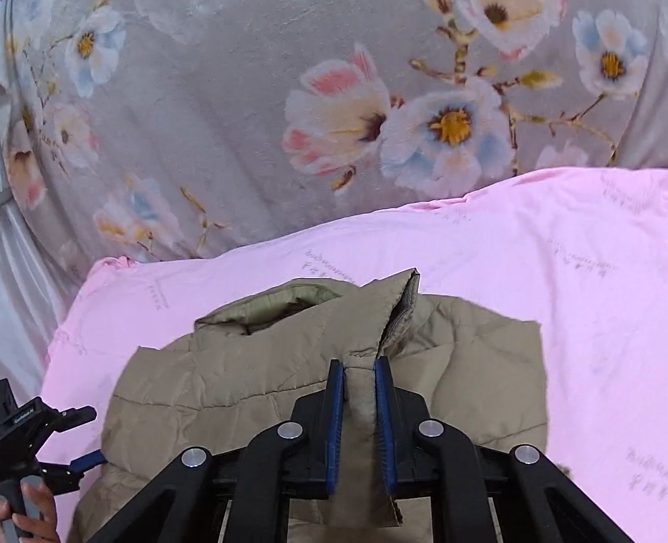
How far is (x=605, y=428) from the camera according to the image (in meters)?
0.16

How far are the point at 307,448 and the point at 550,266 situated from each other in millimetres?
370

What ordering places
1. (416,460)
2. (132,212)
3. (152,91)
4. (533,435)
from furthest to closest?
(132,212) → (152,91) → (533,435) → (416,460)

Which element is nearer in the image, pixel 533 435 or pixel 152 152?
pixel 533 435

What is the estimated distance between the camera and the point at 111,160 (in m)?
0.47

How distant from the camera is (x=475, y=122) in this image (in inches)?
15.78

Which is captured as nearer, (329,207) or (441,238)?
(441,238)

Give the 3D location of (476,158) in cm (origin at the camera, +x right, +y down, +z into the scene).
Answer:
(22.5, -18.6, 44.6)

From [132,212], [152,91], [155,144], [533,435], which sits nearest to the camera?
[533,435]

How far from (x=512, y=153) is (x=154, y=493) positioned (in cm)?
56.0

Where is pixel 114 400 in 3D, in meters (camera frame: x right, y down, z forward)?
(-0.307, 0.168, 0.326)

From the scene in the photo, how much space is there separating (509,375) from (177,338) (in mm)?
462

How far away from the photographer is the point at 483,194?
0.47 metres

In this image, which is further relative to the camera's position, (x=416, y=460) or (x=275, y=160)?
(x=275, y=160)

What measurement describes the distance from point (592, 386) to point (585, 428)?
43 millimetres

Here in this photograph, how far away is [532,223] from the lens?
38.9 centimetres

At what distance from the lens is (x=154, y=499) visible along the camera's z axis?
46 mm

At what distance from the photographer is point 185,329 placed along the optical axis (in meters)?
0.47

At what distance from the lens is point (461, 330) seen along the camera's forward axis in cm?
26.4

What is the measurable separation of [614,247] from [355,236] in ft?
1.28

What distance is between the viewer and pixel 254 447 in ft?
0.21

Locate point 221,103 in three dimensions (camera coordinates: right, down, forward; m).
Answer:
(-0.175, -0.256, 0.406)

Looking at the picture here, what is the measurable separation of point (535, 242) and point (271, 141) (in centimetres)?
41.4
